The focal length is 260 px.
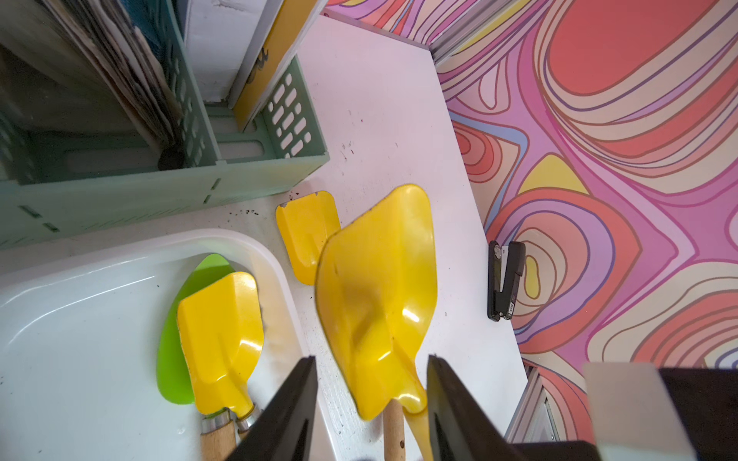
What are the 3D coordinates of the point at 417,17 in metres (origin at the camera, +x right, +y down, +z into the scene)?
(0.087, -0.366, 0.481)

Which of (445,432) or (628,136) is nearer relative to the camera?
(445,432)

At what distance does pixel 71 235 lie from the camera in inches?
6.70

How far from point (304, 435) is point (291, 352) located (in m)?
0.142

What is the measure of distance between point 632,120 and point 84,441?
2.316 feet

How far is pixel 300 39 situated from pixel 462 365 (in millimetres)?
463

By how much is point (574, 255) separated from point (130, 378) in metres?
0.657

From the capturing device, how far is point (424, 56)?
0.532 m

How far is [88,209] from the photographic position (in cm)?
14.2

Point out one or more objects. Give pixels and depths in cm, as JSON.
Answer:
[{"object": "mint file holder", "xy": [160, 191], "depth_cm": 15.4}, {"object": "black stapler", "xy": [504, 279], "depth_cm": 51.6}]

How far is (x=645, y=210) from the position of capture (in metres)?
0.422

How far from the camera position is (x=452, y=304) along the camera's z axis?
438mm

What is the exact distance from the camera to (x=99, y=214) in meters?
0.154

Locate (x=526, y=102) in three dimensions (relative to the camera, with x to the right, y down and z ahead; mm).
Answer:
(308, -229, 508)

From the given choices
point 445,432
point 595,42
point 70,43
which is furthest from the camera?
point 595,42

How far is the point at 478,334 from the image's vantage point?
47.4 cm

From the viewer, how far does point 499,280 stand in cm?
52.5

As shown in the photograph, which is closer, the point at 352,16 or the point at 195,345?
the point at 195,345
